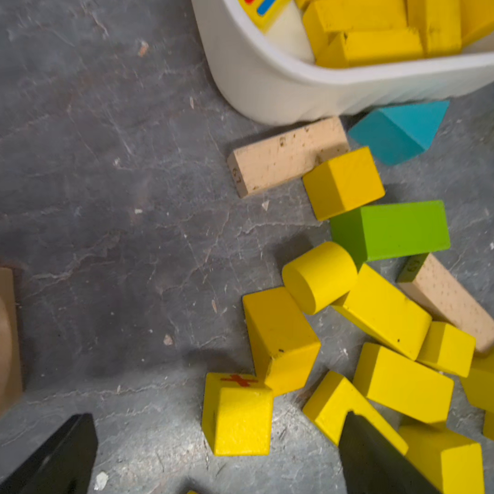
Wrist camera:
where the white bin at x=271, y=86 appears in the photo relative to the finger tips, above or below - above
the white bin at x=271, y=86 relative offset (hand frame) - right by 27 mm; up by 90 mm; forward by 104 mm
